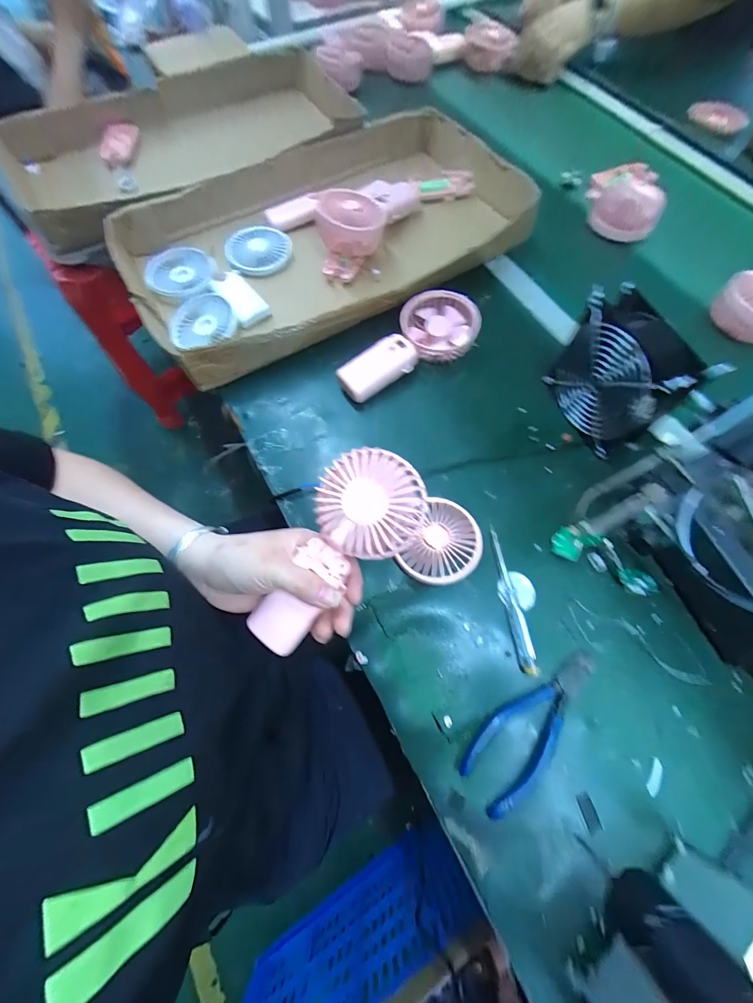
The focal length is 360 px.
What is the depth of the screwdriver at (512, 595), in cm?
35.1
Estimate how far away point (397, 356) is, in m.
0.430
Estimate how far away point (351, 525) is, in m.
0.274
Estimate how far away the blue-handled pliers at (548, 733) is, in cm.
31.0
